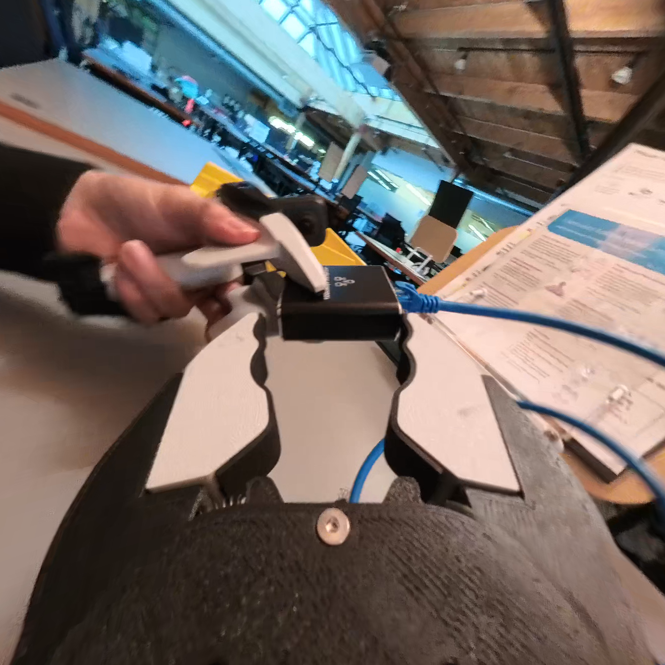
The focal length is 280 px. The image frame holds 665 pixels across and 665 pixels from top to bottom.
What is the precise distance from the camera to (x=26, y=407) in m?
0.156

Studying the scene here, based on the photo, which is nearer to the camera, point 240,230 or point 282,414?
point 240,230

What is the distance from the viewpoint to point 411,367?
0.306ft

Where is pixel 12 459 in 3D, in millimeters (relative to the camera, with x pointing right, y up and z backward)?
(-157, -62, -137)

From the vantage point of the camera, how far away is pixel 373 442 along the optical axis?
29.4 cm

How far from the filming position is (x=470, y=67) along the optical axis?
434.9 cm

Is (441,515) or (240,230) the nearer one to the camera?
(441,515)

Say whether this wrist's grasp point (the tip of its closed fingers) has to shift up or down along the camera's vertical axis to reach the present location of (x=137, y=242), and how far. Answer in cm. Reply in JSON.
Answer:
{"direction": "up", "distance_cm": 4.1}

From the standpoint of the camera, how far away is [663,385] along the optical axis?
0.277 metres

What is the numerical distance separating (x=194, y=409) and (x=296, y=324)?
61 millimetres

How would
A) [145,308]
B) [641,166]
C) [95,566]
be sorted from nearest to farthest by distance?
[95,566]
[145,308]
[641,166]

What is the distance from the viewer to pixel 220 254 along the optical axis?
0.455 ft

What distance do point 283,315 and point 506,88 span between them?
19.775ft

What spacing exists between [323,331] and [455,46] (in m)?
6.064

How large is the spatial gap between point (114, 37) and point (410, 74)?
189.82 inches

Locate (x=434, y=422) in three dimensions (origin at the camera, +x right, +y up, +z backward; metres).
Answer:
(0.027, -0.024, -0.074)

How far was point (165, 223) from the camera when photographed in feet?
0.537

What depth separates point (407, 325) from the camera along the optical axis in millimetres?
116

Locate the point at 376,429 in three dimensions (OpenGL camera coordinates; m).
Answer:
(0.049, -0.109, -0.314)

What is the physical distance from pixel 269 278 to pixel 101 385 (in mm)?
134

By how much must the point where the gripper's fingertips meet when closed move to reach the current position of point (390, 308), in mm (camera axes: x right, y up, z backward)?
(26, 3, 18)

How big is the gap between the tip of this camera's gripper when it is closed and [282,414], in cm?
14.8

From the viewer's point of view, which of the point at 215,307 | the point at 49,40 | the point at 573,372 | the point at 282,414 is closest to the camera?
the point at 215,307

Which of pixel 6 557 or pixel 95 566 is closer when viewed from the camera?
pixel 95 566

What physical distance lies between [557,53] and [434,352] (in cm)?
438.6

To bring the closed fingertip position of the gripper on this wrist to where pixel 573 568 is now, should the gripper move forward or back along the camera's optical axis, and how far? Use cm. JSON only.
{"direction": "back", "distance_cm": 9.6}

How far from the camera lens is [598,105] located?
333.9 cm
